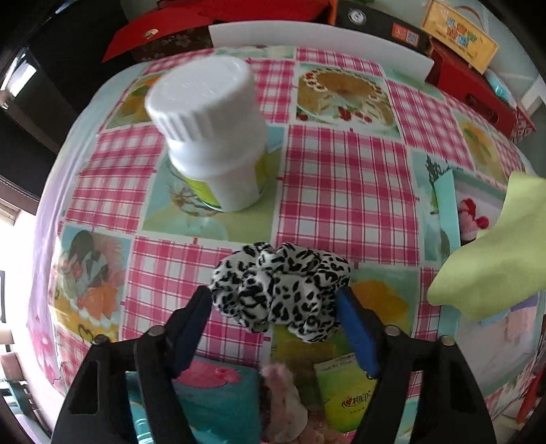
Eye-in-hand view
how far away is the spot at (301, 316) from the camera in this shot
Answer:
Close to 11.1 cm.
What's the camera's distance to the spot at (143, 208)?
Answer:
That's 16.4 cm.
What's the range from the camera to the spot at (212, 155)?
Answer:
It's roughly 9.1 cm from the lens.
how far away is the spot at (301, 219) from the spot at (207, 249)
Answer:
My estimate is 7.5 cm.
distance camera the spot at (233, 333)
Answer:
Looks like 13.9 cm.
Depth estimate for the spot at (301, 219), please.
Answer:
It's roughly 15.8 cm from the lens.
